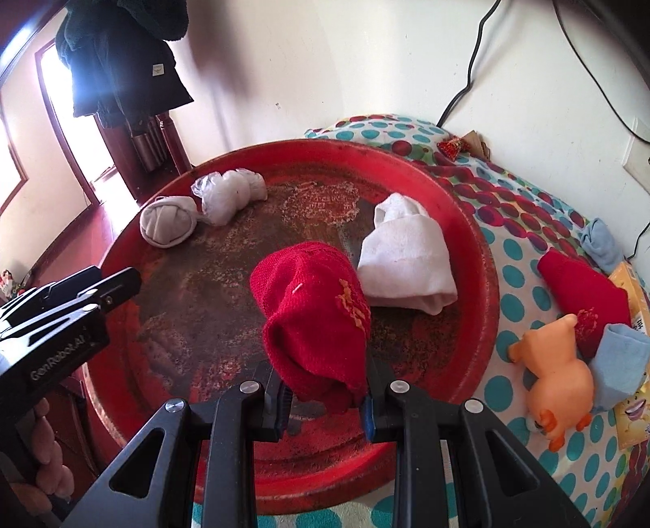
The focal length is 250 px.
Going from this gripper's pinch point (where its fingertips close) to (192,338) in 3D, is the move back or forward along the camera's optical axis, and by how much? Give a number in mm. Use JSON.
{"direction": "forward", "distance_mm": 29}

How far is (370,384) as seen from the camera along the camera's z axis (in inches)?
3.14

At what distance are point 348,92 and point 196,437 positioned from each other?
0.539 metres

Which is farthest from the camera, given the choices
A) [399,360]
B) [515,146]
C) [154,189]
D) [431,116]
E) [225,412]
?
[154,189]

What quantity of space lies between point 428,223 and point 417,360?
3.27 inches

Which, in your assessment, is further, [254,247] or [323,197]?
[323,197]

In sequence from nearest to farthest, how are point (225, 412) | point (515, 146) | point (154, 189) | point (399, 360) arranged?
point (225, 412), point (399, 360), point (515, 146), point (154, 189)

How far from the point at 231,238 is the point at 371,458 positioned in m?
0.204

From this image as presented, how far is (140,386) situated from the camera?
133mm

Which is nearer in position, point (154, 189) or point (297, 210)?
point (297, 210)

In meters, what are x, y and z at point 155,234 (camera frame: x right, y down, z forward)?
(-0.157, -0.038, 0.192)

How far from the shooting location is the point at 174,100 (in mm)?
557

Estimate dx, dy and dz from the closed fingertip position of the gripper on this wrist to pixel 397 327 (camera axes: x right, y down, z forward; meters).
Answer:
(0.046, -0.003, 0.025)

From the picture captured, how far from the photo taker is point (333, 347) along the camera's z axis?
73 millimetres

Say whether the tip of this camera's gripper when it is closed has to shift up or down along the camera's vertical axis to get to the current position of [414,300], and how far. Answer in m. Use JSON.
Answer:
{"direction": "up", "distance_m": 0.023}

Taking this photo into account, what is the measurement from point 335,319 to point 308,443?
8.7cm

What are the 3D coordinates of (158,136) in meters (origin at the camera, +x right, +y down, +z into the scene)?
(-1.566, -1.316, 1.696)

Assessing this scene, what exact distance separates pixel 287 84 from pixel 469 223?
57.6 centimetres

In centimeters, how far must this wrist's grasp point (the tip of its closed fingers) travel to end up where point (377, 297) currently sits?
4.1

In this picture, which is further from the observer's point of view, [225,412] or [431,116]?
[431,116]

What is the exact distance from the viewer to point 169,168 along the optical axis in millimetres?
1788

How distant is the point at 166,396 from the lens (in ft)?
0.428

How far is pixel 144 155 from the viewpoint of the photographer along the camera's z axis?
63.25 inches

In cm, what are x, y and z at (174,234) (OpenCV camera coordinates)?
(-14.3, -3.9, 20.4)

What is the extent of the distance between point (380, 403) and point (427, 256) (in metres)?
0.089

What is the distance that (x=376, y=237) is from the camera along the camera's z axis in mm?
156

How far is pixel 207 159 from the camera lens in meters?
1.203
